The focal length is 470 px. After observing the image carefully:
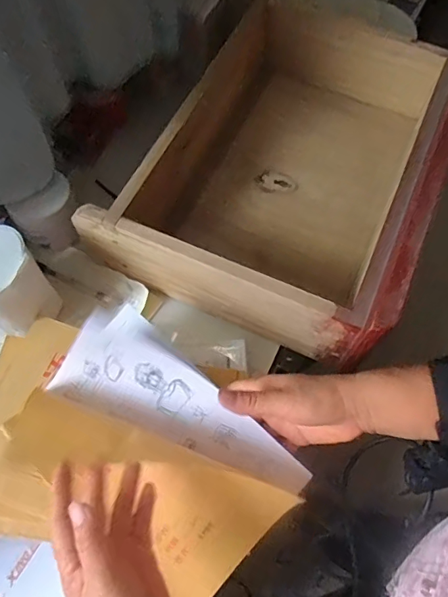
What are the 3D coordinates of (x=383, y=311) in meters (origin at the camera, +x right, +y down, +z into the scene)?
(0.136, 0.011, 0.400)

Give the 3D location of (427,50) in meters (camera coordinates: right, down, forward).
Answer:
(0.270, -0.328, 0.624)

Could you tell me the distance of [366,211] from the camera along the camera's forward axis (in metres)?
0.67

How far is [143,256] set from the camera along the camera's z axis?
52.4 cm

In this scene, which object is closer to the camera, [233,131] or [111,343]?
[111,343]

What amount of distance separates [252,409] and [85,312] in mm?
287

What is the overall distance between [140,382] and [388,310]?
0.24 meters

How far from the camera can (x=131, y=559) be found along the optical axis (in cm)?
34.4

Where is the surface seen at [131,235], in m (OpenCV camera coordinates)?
(-0.096, -0.065, 0.492)

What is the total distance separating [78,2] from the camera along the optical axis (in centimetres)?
57.4

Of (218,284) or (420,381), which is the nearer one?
(420,381)

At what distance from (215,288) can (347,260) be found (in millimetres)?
203

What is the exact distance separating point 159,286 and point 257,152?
24.9 cm

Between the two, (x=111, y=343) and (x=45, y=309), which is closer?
(x=111, y=343)

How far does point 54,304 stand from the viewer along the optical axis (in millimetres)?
549

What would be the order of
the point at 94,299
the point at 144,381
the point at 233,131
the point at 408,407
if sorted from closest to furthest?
the point at 408,407, the point at 144,381, the point at 94,299, the point at 233,131

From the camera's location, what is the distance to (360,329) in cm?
44.5

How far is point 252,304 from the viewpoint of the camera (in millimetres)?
503

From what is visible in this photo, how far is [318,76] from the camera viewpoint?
2.315 feet

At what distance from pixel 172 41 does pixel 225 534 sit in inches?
24.45

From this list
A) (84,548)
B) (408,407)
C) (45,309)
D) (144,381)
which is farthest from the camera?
(45,309)

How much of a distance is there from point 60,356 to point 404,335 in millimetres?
448

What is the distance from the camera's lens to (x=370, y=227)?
2.129ft
